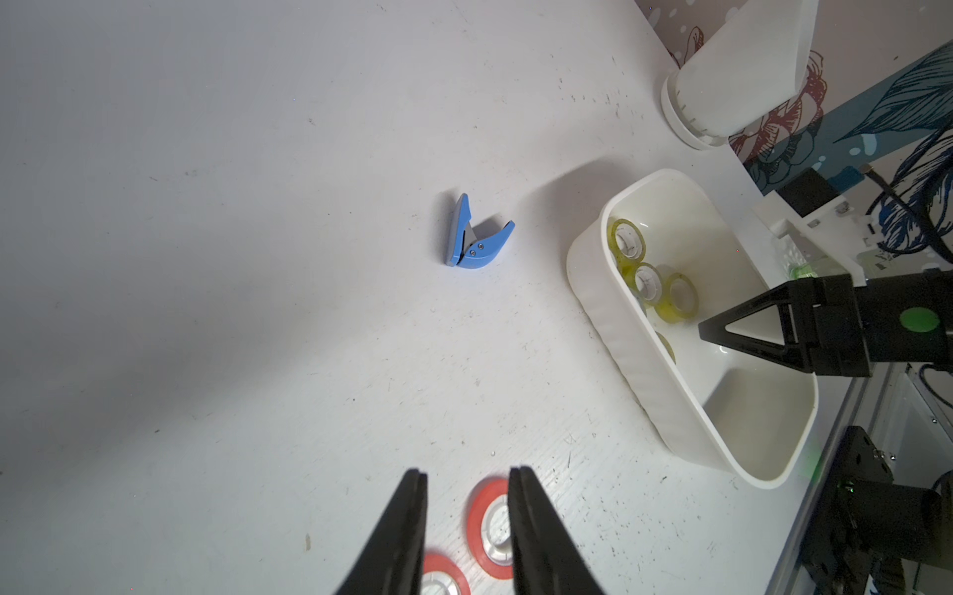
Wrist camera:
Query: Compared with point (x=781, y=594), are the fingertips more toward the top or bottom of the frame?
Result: top
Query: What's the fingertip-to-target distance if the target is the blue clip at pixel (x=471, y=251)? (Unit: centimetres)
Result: about 18.6 centimetres
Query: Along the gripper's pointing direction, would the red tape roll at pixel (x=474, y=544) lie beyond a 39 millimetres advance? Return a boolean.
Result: true
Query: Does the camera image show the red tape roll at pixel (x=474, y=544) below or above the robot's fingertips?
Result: below
